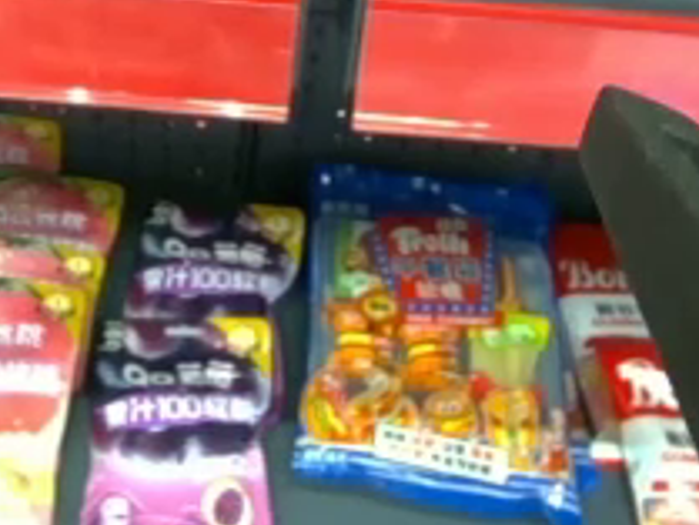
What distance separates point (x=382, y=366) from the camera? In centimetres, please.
about 70.1 cm
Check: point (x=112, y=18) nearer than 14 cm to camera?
no
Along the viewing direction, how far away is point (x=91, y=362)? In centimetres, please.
about 69.1 cm
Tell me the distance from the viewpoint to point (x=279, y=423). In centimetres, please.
about 68.8 cm
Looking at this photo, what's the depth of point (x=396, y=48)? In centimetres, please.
about 33.4 cm
